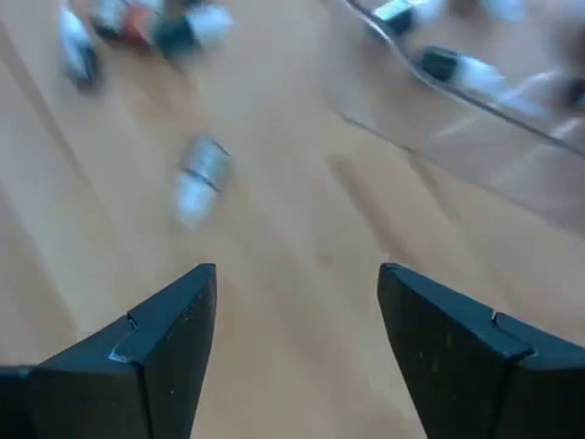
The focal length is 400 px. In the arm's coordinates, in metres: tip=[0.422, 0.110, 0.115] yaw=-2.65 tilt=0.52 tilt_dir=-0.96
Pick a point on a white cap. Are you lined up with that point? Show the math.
White cap: pixel (211, 20)
Spot straight below the gripper: (302, 284)
Error right in the image ~ -0.056 m
Error up in the image ~ 0.164 m
Image right, in the arm's axes = (cos(yaw), sin(yaw)) = (cos(-2.65), sin(-2.65)) = (-0.882, -0.472)
Image up, in the arm's axes = (-sin(yaw), cos(yaw)) = (0.472, -0.882)
Move = error right * image right + error up * image up = -0.056 * (-0.882, -0.472) + 0.164 * (0.472, -0.882) = (0.127, -0.118) m
Target = tip + move = (0.422, 0.110) + (0.127, -0.118) = (0.549, -0.008) m
Length of the move = sqrt(0.127**2 + (-0.118)**2) = 0.173 m
Lined up (within 0.02 m)? 0.173 >= 0.02, so no
